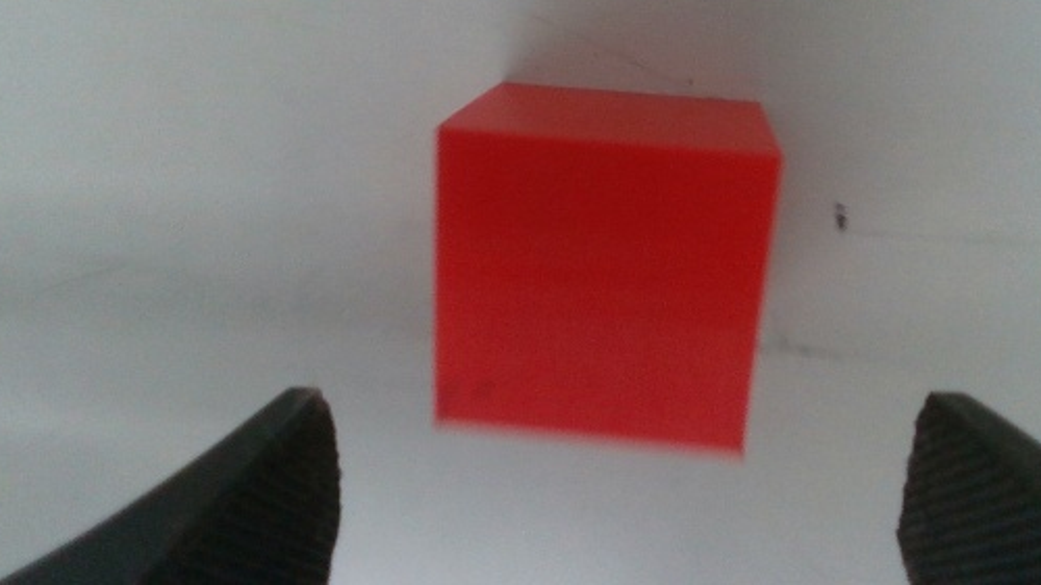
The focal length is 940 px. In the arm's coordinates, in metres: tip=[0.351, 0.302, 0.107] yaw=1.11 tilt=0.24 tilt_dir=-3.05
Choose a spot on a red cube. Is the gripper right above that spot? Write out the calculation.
Red cube: pixel (602, 269)
Spot straight below the gripper: (625, 406)
Error right in the picture ≈ -0.004 m
Error up in the picture ≈ 0.021 m
Picture right, in the arm's axes = (cos(yaw), sin(yaw)) = (cos(1.11), sin(1.11)) = (0.445, 0.896)
Picture up, in the arm's axes = (-sin(yaw), cos(yaw)) = (-0.896, 0.445)
Move = error right · picture right + error up · picture up = -0.004 · (0.445, 0.896) + 0.021 · (-0.896, 0.445) = (-0.021, 0.006) m
New position = tip + move = (0.351, 0.302) + (-0.021, 0.006) = (0.330, 0.308) m
Distance to move = √((-0.021)² + 0.006²) = 0.022 m
Lined up (within 0.02 m)? 0.022 ≥ 0.02, so no
